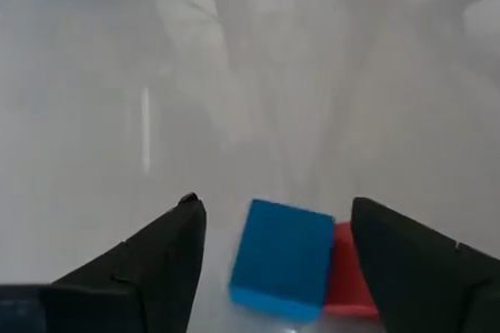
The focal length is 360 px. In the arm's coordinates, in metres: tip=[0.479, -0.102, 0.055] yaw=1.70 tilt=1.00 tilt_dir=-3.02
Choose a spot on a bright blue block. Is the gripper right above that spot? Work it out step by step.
Bright blue block: at (277, 256)
Spot straight below the gripper: (277, 226)
Gap right in the image ≈ 0.000 m
Gap up in the image ≈ -0.010 m
Image right, in the arm's axes = (cos(yaw), sin(yaw)) = (cos(1.70), sin(1.70)) = (-0.129, 0.992)
Image up, in the arm's axes = (-sin(yaw), cos(yaw)) = (-0.992, -0.129)
Move = gap right × image right + gap up × image up = 0.000 × (-0.129, 0.992) + (-0.010) × (-0.992, -0.129) = (0.010, 0.001) m
Target = tip + move = (0.479, -0.102) + (0.010, 0.001) = (0.489, -0.101) m
Distance to move = √(0.010² + 0.001²) = 0.010 m
Lined up (within 0.02 m)? 0.010 < 0.02, so yes
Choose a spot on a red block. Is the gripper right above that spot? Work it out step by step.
Red block: at (350, 285)
Spot straight below the gripper: (277, 226)
Gap right in the image ≈ 0.024 m
Gap up in the image ≈ -0.015 m
Image right, in the arm's axes = (cos(yaw), sin(yaw)) = (cos(1.70), sin(1.70)) = (-0.129, 0.992)
Image up, in the arm's axes = (-sin(yaw), cos(yaw)) = (-0.992, -0.129)
Move = gap right × image right + gap up × image up = 0.024 × (-0.129, 0.992) + (-0.015) × (-0.992, -0.129) = (0.012, 0.026) m
Target = tip + move = (0.479, -0.102) + (0.012, 0.026) = (0.491, -0.076) m
Distance to move = √(0.012² + 0.026²) = 0.029 m
Lined up (within 0.02 m)? 0.029 ≥ 0.02, so no
